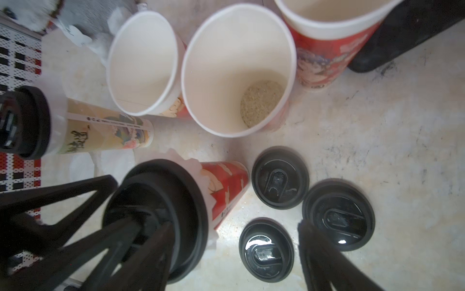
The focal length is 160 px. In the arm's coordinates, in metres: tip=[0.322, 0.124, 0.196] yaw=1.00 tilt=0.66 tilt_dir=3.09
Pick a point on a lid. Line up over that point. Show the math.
Lid: at (338, 209)
Going straight down, the gripper lands at: (274, 189)
Gap right in the image ~ 0.084 m
Gap up in the image ~ -0.020 m
Image right, in the arm's axes = (cos(yaw), sin(yaw)) = (cos(1.00), sin(1.00)) = (0.540, 0.841)
Image up, in the arm's axes = (-sin(yaw), cos(yaw)) = (-0.841, 0.540)
Move = gap right * image right + gap up * image up = 0.084 * (0.540, 0.841) + (-0.020) * (-0.841, 0.540) = (0.062, 0.060) m
Goal = tip + move = (0.322, 0.124) + (0.062, 0.060) = (0.384, 0.184) m
Length of the move = sqrt(0.062**2 + 0.060**2) = 0.086 m
Lined up to begin with (within 0.02 m)? 0.086 >= 0.02, so no
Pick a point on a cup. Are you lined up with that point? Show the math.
Cup: at (241, 49)
Going straight down, the gripper lands at: (274, 189)
Gap right in the image ~ -0.011 m
Gap up in the image ~ 0.136 m
Image right, in the arm's axes = (cos(yaw), sin(yaw)) = (cos(1.00), sin(1.00)) = (0.540, 0.841)
Image up, in the arm's axes = (-sin(yaw), cos(yaw)) = (-0.841, 0.540)
Move = gap right * image right + gap up * image up = -0.011 * (0.540, 0.841) + 0.136 * (-0.841, 0.540) = (-0.120, 0.064) m
Goal = tip + move = (0.322, 0.124) + (-0.120, 0.064) = (0.202, 0.188) m
Length of the move = sqrt((-0.120)**2 + 0.064**2) = 0.136 m
Lined up (within 0.02 m)? 0.136 >= 0.02, so no
